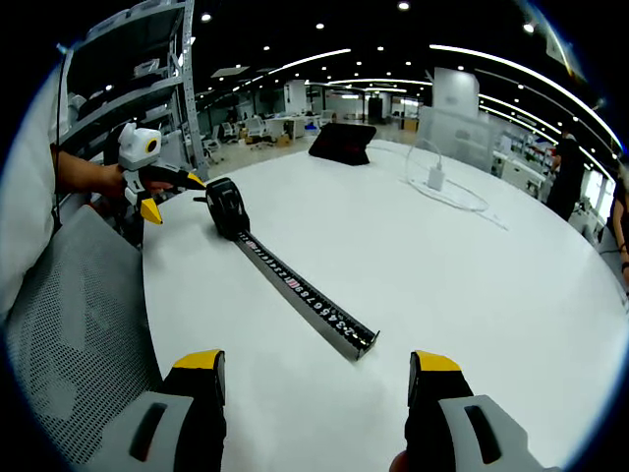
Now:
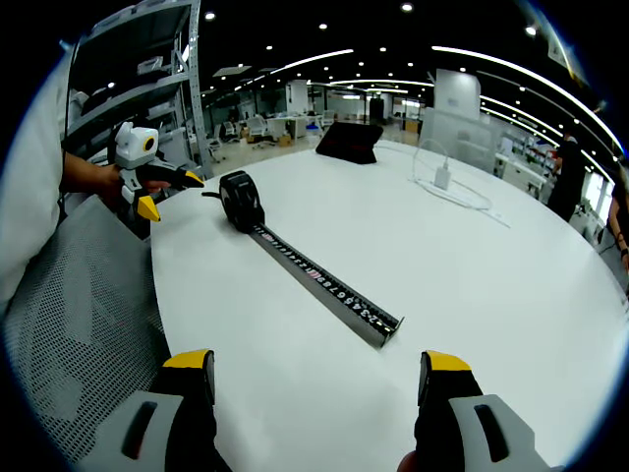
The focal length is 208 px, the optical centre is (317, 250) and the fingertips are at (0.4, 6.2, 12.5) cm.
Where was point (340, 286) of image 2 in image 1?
[317, 296]
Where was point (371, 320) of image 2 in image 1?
[346, 332]
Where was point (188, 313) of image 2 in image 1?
[175, 321]
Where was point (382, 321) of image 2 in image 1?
[357, 333]
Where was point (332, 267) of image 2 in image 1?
[312, 276]
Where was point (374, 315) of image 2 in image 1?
[350, 327]
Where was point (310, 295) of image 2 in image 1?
[288, 305]
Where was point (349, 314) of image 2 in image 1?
[324, 325]
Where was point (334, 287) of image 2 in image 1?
[311, 297]
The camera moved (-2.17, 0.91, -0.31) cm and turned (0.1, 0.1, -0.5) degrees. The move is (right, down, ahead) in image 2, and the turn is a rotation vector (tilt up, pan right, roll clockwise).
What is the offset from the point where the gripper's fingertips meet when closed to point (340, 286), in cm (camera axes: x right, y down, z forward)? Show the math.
Same point in image 1: (317, 296)
Lens distortion: small
With the camera's turn undone = (317, 296) rotated by (-0.1, -0.1, 0.5) degrees = (316, 296)
Shift in x = 316 − 340 = -24 px
Pixels from centre = 316 − 317 = -1 px
Depth = (focal length × move right − pixels from centre × move ahead) ÷ shift = (208 × (-2.17) − (-1) × (-0.31)) ÷ (-24) = (-451.36 − 0.31) ÷ (-24) = -451.67 ÷ (-24) = 18.8 cm
Right of the camera = (x − centre x) × depth ÷ focal length = (340 − 317) × 18.8 ÷ 208 = 2.1 cm
Down from the camera = (y − centre y) × depth ÷ focal length = (286 − 250) × 18.8 ÷ 208 = 3.3 cm
From the fingertips = (right, down, depth) − fingertips = (2.1, 3.3, 18.8) − (0.4, 6.2, 12.5) = (1.7, -2.9, 6.3) cm
Between the fingers? no
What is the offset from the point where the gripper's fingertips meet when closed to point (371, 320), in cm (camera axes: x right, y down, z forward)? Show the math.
Same point in image 1: (346, 332)
Lens distortion: small
With the camera's turn undone = (346, 332) rotated by (-0.1, -0.1, 0.5) degrees = (345, 333)
Shift in x = 345 − 371 = -26 px
Pixels from centre = 345 − 317 = 28 px
Depth = (focal length × move right − pixels from centre × move ahead) ÷ shift = (208 × (-2.17) − 28 × (-0.31)) ÷ (-26) = (-451.36 − (-8.68)) ÷ (-26) = -442.68 ÷ (-26) = 17.0 cm
Right of the camera ≈ 4.6 cm
Down from the camera ≈ 6.1 cm
From the fingertips = (right, down, depth) − fingertips = (4.6, 6.1, 17.0) − (0.4, 6.2, 12.5) = (4.2, -0.1, 4.5) cm
Between the fingers? no
